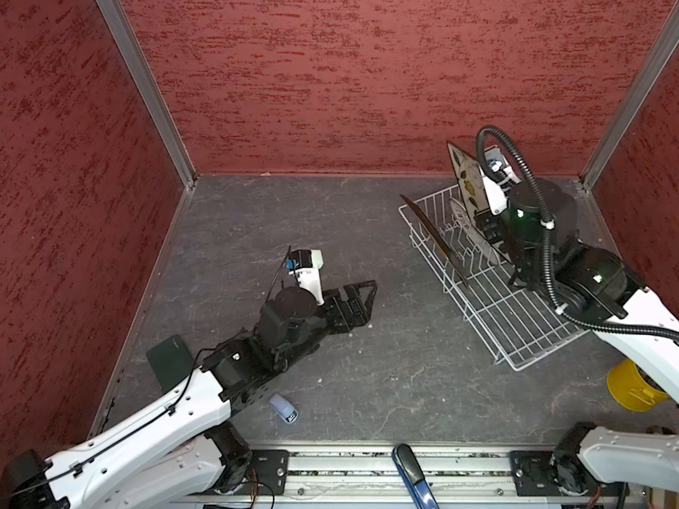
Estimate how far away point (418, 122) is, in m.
1.136
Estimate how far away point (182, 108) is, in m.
1.103
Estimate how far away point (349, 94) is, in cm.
106.0
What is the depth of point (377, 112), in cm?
110.5
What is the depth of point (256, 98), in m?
1.071
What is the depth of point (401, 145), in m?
1.196
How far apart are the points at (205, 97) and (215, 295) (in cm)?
50.6
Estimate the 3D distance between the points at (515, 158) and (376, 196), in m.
0.817
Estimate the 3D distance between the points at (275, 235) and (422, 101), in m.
0.519
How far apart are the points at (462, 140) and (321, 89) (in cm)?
41.1
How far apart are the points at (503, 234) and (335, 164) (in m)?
0.776
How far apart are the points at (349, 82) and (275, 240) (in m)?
0.446
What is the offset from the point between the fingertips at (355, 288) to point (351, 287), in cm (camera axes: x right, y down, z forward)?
-0.3, -1.8, -10.1
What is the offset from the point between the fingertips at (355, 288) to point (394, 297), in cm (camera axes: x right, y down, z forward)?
8.3, 6.2, 23.4
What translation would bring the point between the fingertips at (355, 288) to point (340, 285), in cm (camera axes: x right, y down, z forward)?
-4.6, 3.8, 26.1
